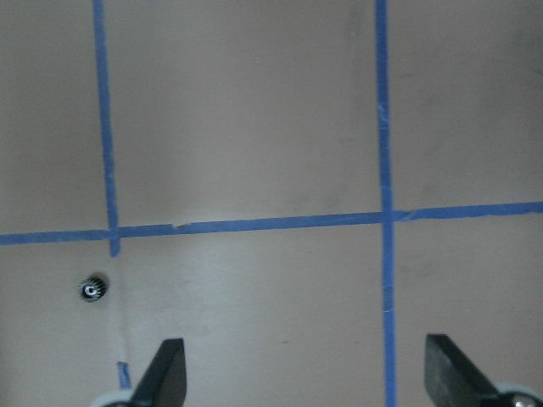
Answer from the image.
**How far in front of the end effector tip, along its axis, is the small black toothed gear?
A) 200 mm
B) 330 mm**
A) 200 mm

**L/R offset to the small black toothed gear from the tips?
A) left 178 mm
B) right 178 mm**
A) left 178 mm

